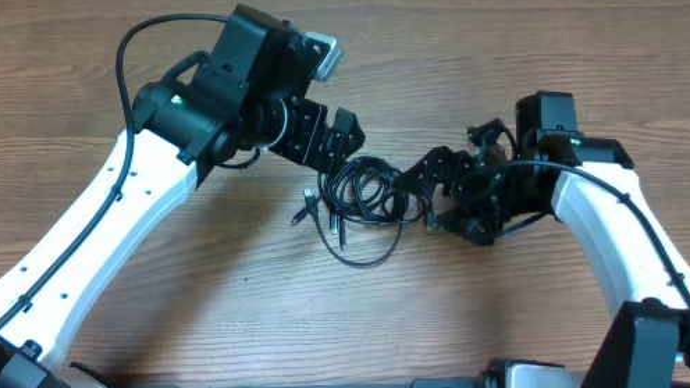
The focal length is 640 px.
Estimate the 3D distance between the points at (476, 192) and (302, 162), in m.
0.23
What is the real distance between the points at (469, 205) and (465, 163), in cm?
5.0
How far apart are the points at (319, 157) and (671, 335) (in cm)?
33.0
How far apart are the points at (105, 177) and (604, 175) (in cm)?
43.1
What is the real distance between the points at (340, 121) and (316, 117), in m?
0.03
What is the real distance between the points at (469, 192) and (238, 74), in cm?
35.2
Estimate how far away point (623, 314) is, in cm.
43.4
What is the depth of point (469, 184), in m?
0.74
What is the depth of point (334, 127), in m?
0.64
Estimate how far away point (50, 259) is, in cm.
42.9
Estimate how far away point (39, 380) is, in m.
0.39
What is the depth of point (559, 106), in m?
0.68
